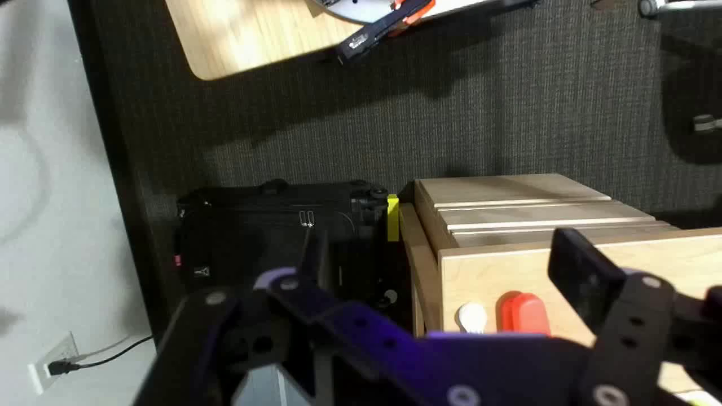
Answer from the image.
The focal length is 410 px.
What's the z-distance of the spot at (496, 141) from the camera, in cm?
125.9 cm
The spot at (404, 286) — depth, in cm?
121.2 cm
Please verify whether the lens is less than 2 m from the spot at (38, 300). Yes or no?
Yes
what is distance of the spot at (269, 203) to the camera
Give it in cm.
106.0 cm
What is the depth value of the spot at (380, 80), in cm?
121.0 cm
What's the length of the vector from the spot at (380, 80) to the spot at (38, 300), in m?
0.995 m
